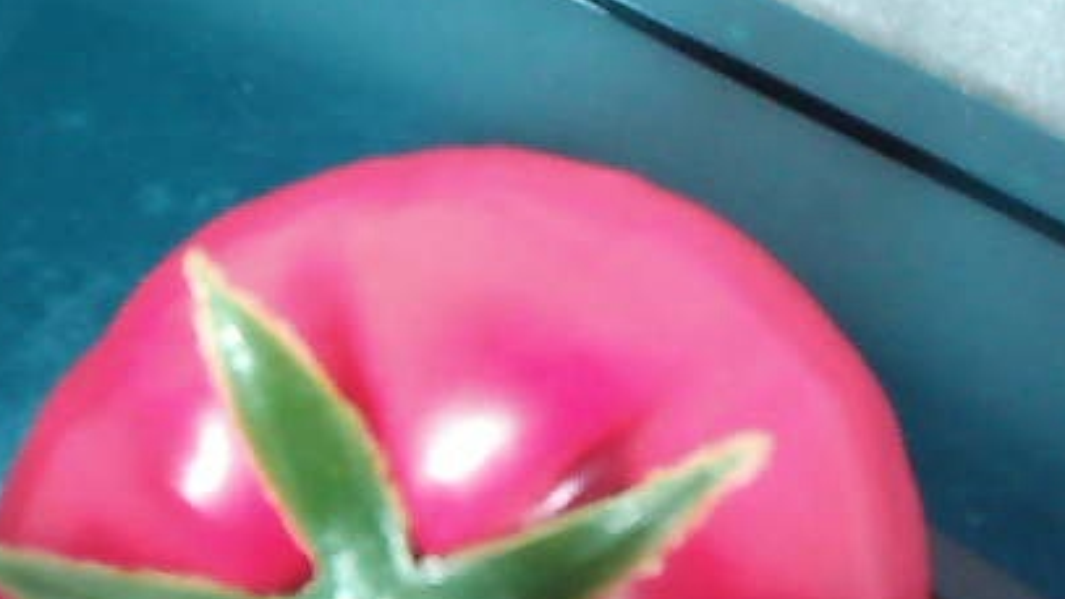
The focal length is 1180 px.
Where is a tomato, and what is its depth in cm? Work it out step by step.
Location: (540, 325)
Edges: (1, 498), (917, 498)
Apparent size = 917 - 1 = 916 px
Physical size ≈ 6.6 cm
Distance from the camera = focal length * physical size / apparent size = 1180 * 6.6 / 916 = 8.5 cm
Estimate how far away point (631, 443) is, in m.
0.077
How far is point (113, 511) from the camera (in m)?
0.079
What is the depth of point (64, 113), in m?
0.157
